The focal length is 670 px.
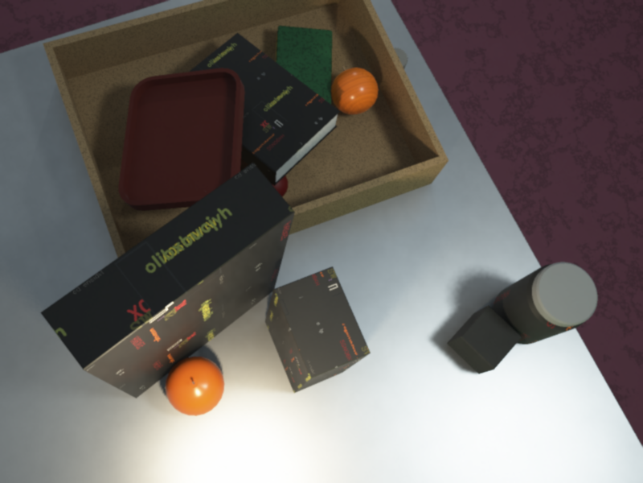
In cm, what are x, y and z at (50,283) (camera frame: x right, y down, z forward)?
(-31.6, 4.9, 78.6)

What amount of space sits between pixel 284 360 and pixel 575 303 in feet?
1.054

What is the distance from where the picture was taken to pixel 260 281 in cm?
69.7

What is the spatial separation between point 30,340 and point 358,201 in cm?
41.1

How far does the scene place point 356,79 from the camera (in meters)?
0.844

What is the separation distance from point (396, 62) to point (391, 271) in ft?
0.859

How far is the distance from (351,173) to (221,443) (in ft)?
1.206

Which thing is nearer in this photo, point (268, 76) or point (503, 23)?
point (268, 76)

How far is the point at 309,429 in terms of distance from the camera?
0.775 meters

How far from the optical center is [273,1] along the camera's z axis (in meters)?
0.881

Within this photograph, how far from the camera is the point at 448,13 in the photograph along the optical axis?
6.273ft

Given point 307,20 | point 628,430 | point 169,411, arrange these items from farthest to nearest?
point 307,20 > point 628,430 > point 169,411

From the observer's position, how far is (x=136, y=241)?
2.658ft

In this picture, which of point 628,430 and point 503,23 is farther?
point 503,23

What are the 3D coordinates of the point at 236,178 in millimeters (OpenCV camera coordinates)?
(-69, -51, 547)

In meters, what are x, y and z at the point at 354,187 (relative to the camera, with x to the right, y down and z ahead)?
(0.039, -0.063, 0.789)

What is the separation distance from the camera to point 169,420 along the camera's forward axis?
758 millimetres

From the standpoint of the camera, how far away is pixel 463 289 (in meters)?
0.848

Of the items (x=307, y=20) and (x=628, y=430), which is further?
(x=307, y=20)

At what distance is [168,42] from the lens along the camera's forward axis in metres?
0.873

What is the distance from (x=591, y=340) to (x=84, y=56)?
1.367 m

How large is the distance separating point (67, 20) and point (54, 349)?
1261mm

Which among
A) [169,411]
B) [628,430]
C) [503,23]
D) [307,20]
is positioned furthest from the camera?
[503,23]
